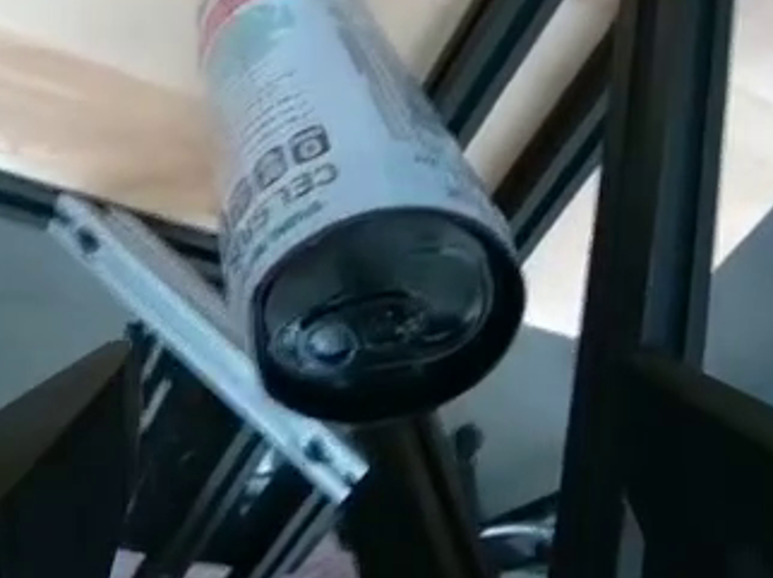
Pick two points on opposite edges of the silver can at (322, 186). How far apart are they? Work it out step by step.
Physical size: about 5.0 cm
Opposite edges: (221, 227), (453, 135)
Size in the image = sqrt((453 - 221)^2 + (227 - 135)^2) = 250 px
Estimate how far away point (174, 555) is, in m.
0.428
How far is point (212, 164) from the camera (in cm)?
29.7
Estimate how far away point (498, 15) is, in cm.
26.0
